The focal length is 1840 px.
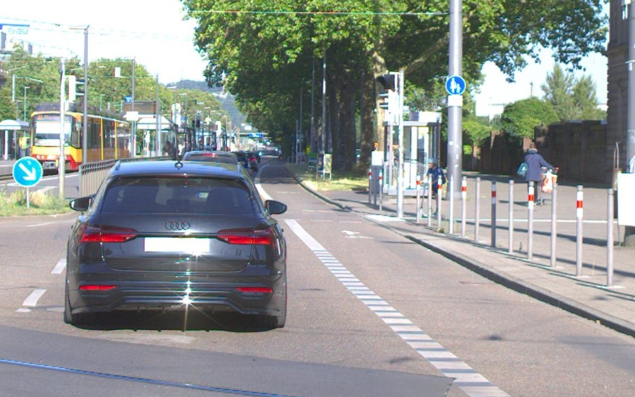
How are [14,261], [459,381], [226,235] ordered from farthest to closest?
1. [14,261]
2. [226,235]
3. [459,381]

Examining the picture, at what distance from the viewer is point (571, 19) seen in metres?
78.3

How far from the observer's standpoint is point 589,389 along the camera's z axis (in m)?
11.9

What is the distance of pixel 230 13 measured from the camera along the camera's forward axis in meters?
74.0

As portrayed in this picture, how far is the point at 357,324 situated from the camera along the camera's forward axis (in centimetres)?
1687

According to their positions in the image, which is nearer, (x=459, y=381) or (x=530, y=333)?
(x=459, y=381)

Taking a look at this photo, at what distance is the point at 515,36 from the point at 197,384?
221ft

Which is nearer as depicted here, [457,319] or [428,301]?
[457,319]

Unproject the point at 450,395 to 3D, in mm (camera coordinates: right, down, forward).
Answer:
(830, 1213, 11517)

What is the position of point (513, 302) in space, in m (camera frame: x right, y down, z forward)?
(2.12, 1.12, 20.03)

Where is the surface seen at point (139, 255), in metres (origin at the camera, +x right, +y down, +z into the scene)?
(-1.38, 0.44, 14.29)

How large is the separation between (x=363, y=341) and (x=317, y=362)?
1.80 metres

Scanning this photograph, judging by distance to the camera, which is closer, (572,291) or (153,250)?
(153,250)

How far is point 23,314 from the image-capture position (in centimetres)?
1676

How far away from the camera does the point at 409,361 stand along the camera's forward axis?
529 inches

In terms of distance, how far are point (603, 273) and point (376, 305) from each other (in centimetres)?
543

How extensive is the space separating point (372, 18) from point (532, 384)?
5712 centimetres

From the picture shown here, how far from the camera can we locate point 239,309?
47.4 feet

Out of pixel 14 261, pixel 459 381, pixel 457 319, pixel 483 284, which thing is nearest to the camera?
pixel 459 381

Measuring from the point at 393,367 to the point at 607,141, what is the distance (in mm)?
65131

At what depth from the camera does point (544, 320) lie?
1770 centimetres

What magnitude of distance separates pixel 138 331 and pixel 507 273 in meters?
9.55

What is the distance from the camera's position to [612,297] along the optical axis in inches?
781
